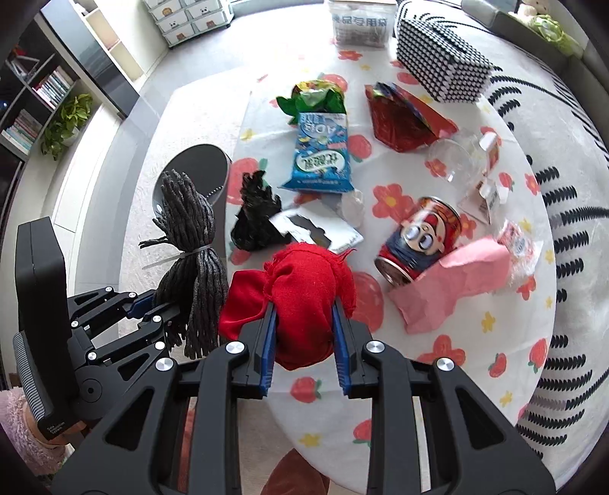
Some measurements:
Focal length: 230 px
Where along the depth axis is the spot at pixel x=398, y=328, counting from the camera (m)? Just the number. 0.238
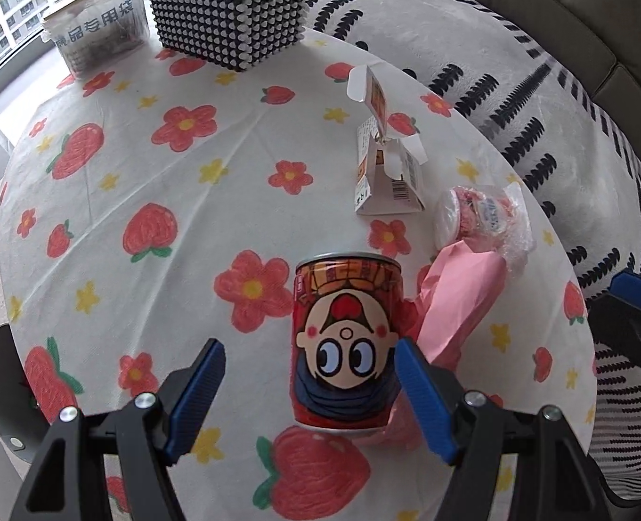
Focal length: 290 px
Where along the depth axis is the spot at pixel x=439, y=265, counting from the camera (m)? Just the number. 0.160
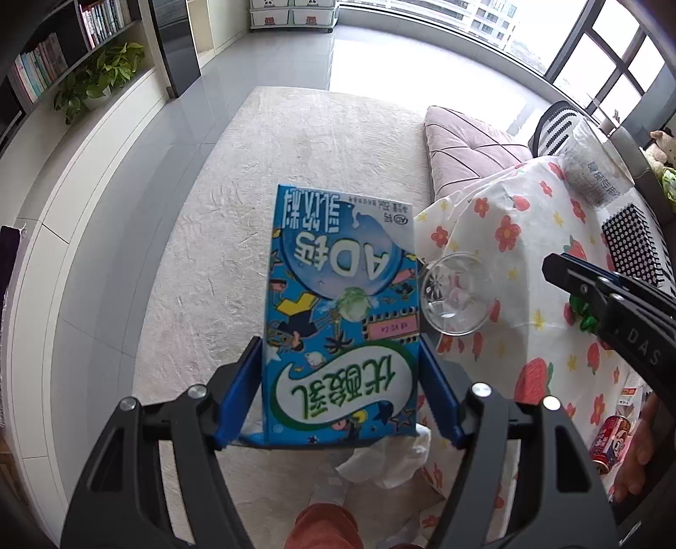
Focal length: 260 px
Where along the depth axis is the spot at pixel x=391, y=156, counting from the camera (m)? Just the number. 0.835
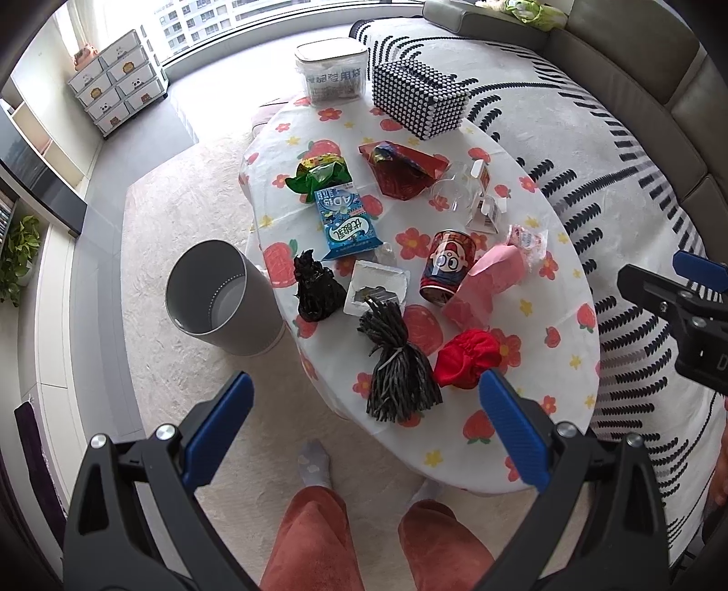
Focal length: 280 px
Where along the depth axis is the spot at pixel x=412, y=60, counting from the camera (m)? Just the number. 0.456
